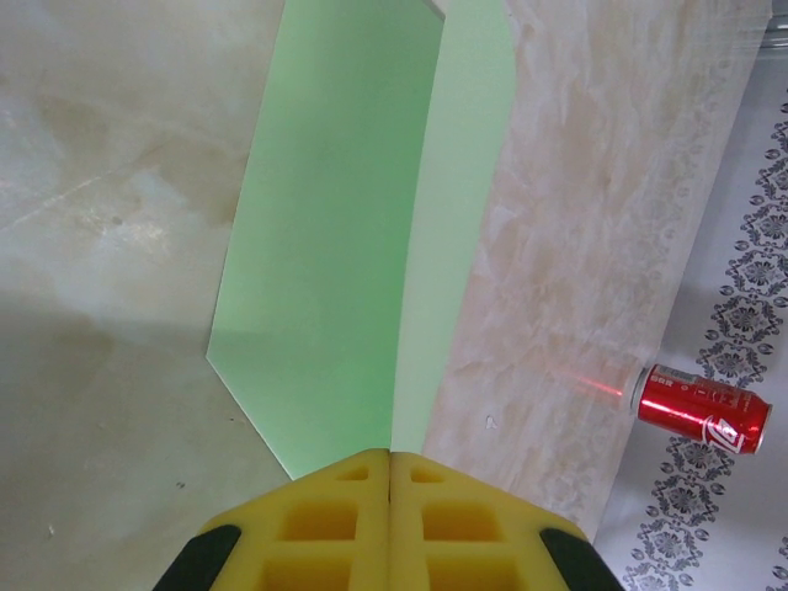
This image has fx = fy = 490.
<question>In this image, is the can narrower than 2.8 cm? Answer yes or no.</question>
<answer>no</answer>
